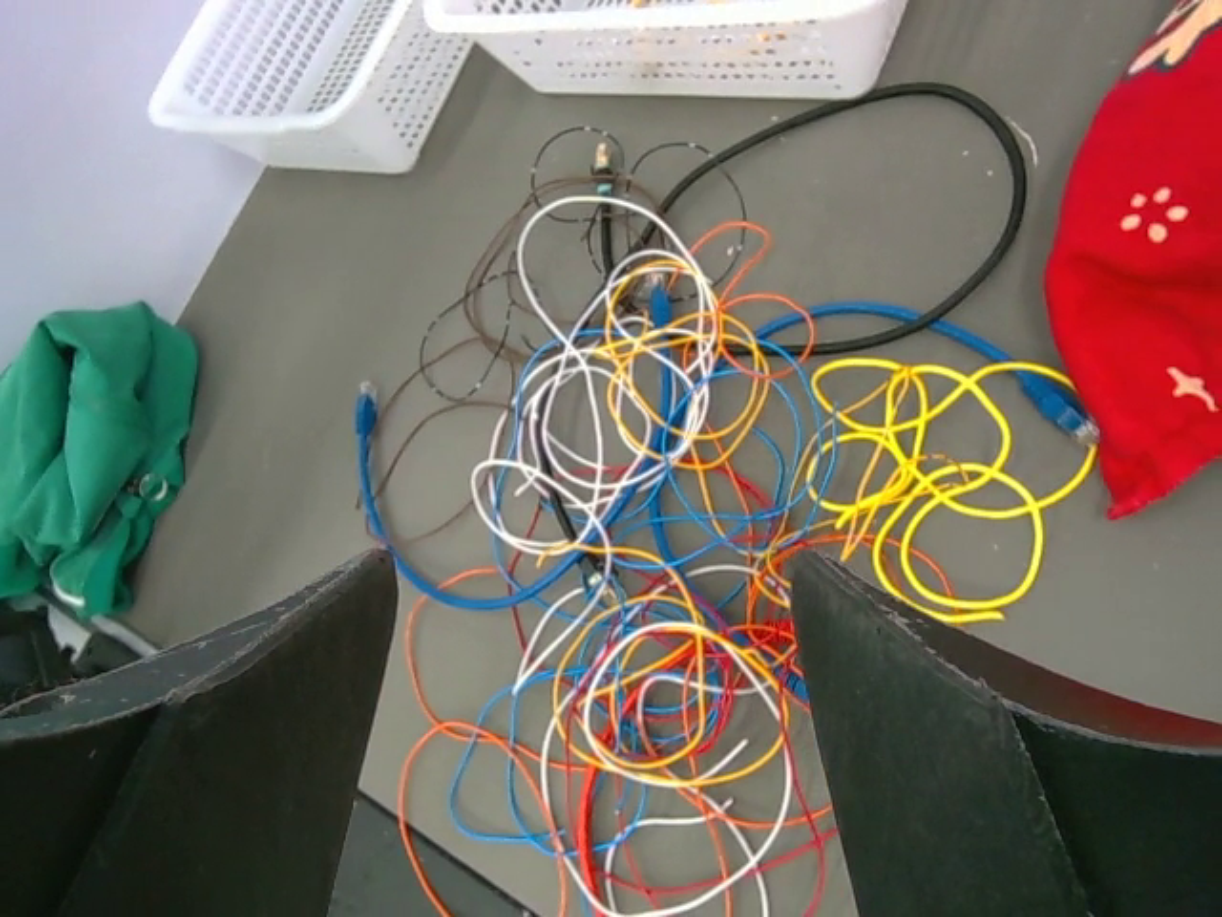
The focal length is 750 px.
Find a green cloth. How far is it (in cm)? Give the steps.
Pixel: (100, 386)
Edge pixels: (99, 312), (99, 612)
Span in pixels = 612 - 312 = 300 px
Real span ~ 23.5 cm
Distance from the camera = focal length * real span / span in pixels = 750 * 23.5 / 300 = 58.8 cm
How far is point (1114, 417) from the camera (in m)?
0.332
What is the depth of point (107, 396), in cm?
55.3
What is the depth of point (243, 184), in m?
0.779
